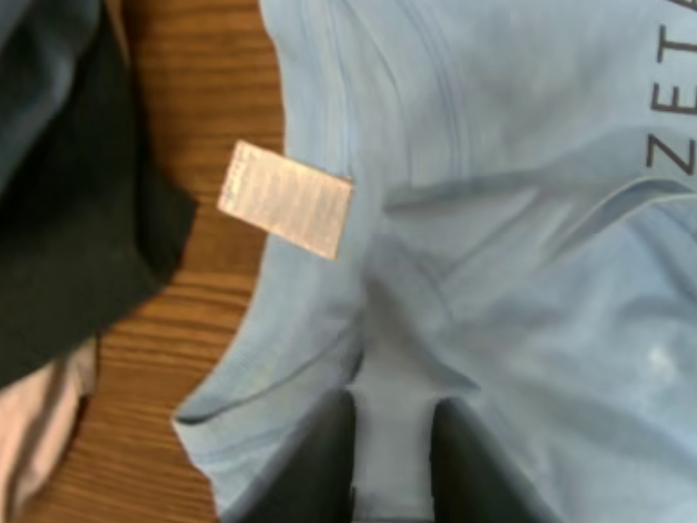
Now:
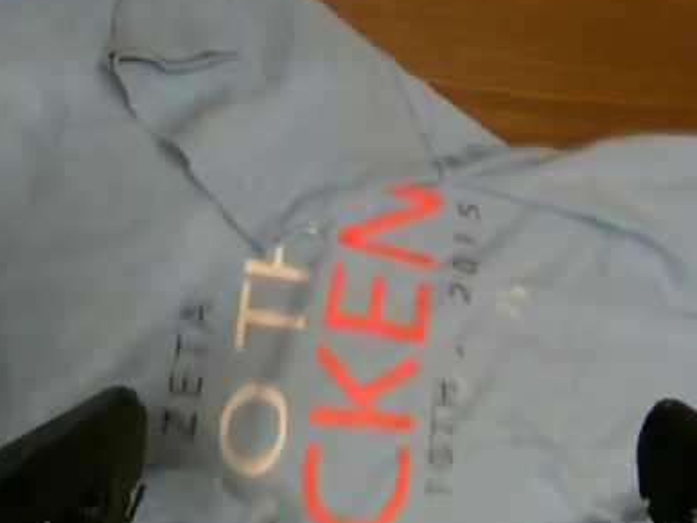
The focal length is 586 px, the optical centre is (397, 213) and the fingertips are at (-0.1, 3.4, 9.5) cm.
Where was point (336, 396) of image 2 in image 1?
out of view
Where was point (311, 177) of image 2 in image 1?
out of view
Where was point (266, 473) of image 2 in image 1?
out of view
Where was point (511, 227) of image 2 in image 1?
out of view
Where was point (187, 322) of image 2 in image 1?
[674, 6]
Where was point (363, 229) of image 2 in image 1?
out of view
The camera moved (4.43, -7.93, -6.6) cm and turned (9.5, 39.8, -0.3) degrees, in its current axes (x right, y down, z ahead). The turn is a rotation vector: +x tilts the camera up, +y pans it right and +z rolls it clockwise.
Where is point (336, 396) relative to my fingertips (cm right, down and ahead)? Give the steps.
Same point in image 1: out of view, so can't triangulate
Depth by eye: about 28.5 cm
Right of the camera = (x - centre x) * depth / focal length = (336 - 397) * 28.5 / 586 = -3.0 cm
Down from the camera = (y - centre y) * depth / focal length = (396 - 213) * 28.5 / 586 = 8.9 cm
Offset = (right, down, depth) - fingertips = (-3.0, 8.9, 28.5) - (-0.1, 3.4, 9.5) = (-2.9, 5.5, 19.0) cm
Between the fingers? no
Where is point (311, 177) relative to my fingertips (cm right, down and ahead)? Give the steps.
Same point in image 1: out of view, so can't triangulate
Depth by eye: about 29.3 cm
Right of the camera = (x - centre x) * depth / focal length = (311 - 397) * 29.3 / 586 = -4.3 cm
Down from the camera = (y - centre y) * depth / focal length = (177 - 213) * 29.3 / 586 = -1.8 cm
Offset = (right, down, depth) - fingertips = (-4.3, -1.8, 29.3) - (-0.1, 3.4, 9.5) = (-4.2, -5.2, 19.8) cm
Between the fingers? no
